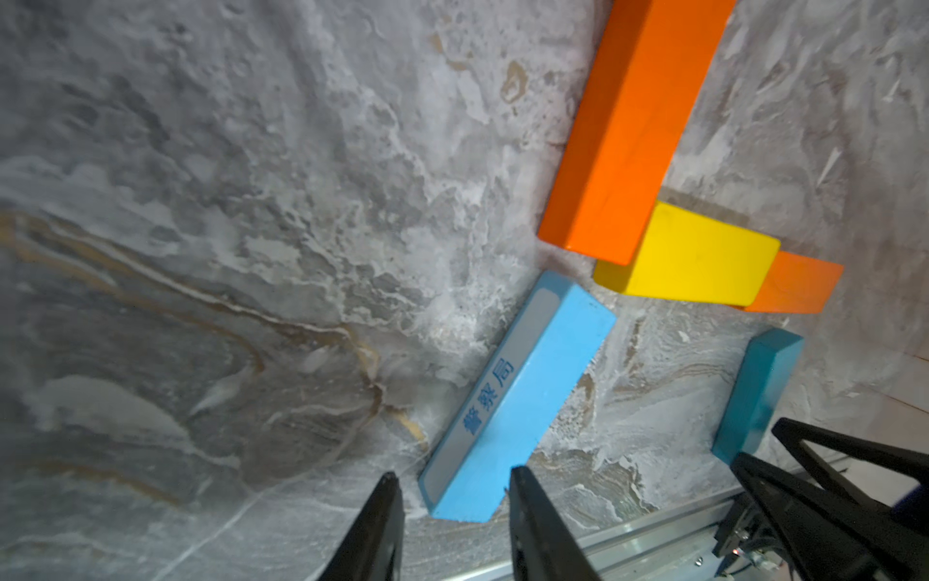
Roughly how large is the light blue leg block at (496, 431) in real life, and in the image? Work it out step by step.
Actual size ≈ 8.5 cm
Opposite edges: (444, 518), (583, 290)
Size in the image = √((583 − 444)² + (518 − 290)²) = 267 px
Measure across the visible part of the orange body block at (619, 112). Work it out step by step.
Actual size ≈ 3.1 cm
Opposite edges: (582, 97), (680, 136)
Size in the image = √((680 − 582)² + (136 − 97)²) = 105 px
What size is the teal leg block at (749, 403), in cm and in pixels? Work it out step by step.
Actual size ≈ 9.1 cm
Opposite edges: (724, 461), (782, 329)
Size in the image = √((782 − 724)² + (461 − 329)²) = 144 px
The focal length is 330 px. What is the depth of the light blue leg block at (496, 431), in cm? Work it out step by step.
Distance = focal length × actual size ÷ size in the image = 330 × 8.5 ÷ 267 = 10.5 cm
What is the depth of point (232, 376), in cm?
8.0
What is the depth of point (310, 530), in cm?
10.6
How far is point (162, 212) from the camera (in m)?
0.064
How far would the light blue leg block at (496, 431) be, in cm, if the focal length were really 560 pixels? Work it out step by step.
Distance = focal length × actual size ÷ size in the image = 560 × 8.5 ÷ 267 = 17.8 cm
